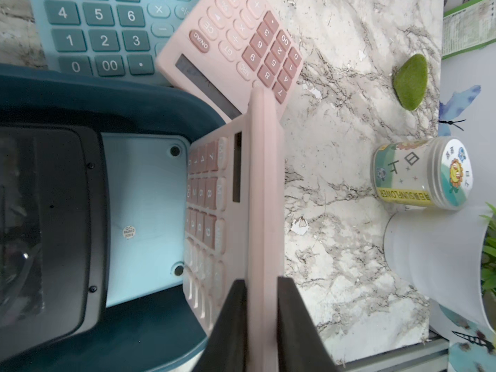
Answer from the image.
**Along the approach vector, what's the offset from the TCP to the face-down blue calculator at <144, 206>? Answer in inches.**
approximately 3.2in

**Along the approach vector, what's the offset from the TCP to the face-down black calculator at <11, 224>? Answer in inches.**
approximately 1.1in

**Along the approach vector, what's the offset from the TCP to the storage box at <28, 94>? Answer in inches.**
approximately 2.7in

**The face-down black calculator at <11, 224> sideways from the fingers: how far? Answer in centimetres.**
12.5cm left

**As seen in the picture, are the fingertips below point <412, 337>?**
no

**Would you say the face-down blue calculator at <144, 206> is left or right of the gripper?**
left

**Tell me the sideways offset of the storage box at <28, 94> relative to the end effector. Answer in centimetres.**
12.8cm left

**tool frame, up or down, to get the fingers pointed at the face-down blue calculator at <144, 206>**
down

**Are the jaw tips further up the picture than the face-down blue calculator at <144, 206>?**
no

